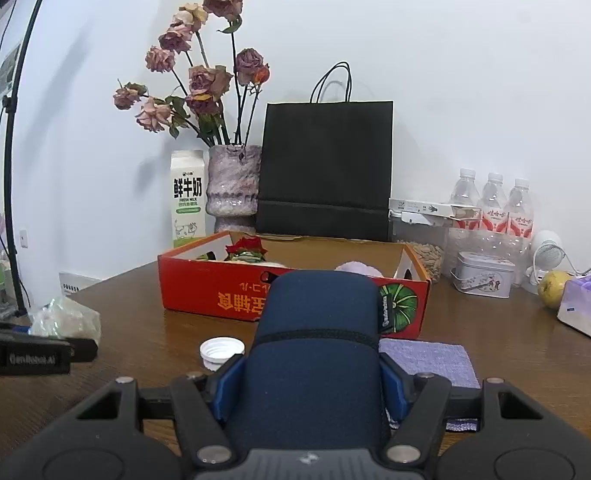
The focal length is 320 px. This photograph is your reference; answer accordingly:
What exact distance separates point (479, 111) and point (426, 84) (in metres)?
0.125

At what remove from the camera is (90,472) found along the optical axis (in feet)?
0.126

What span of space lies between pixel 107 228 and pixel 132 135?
1.025 feet

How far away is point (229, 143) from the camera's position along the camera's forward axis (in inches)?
24.92

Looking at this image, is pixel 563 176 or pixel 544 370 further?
pixel 563 176

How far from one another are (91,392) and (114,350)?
0.249 feet

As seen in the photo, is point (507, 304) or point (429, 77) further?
point (429, 77)

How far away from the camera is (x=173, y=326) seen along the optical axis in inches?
13.61

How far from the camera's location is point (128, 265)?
91.8cm

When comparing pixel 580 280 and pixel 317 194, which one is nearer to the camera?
pixel 580 280

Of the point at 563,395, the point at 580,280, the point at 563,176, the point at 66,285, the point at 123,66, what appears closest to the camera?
the point at 563,395

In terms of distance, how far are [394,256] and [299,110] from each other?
0.323 m

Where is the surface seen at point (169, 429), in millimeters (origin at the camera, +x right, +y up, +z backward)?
(-89, -126, -180)

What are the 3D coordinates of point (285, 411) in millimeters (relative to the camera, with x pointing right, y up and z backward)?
(-4, -56, -95)

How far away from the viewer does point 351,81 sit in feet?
2.031

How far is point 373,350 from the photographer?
0.402 ft

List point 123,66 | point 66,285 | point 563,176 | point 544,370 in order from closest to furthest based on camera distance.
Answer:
1. point 544,370
2. point 563,176
3. point 123,66
4. point 66,285

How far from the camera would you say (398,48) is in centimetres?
58.8

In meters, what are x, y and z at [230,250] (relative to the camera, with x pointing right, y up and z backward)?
(-0.087, -0.013, -0.428)

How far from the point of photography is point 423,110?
59.8 cm

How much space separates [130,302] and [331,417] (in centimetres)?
40.7

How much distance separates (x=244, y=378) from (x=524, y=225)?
61.9 centimetres

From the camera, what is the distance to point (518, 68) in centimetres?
50.4
